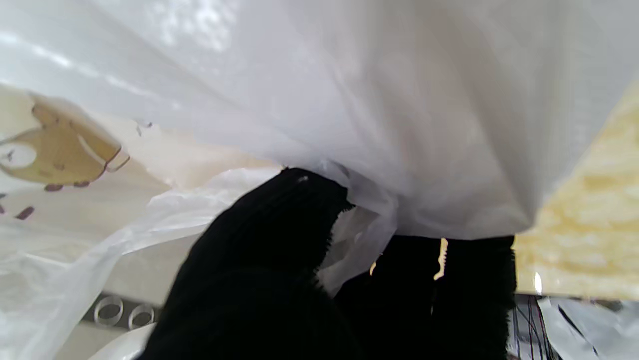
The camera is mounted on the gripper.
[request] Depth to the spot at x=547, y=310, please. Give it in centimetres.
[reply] Estimated at 39.7 cm.
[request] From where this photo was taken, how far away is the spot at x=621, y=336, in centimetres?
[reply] Close to 36.8 cm.
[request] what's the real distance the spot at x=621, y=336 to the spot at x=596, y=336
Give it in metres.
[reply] roughly 0.027 m
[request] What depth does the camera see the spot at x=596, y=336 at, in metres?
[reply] Approximately 0.381 m.
